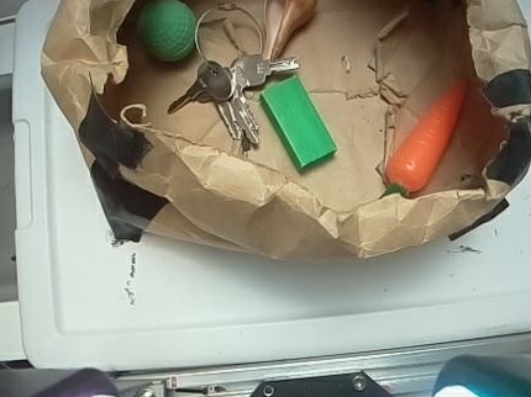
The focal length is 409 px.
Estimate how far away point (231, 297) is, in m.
0.291
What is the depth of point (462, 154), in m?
0.279
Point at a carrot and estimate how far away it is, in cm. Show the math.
Location: (429, 137)
Opposite edges: (417, 126), (447, 143)
Size in the image = sqrt((447 - 417)^2 + (143 - 126)^2) = 34 px
Physical size: about 2.3 cm
Depth = focal length * physical size / size in the image = 409 * 2.3 / 34 = 27.7 cm
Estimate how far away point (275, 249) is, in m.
0.193
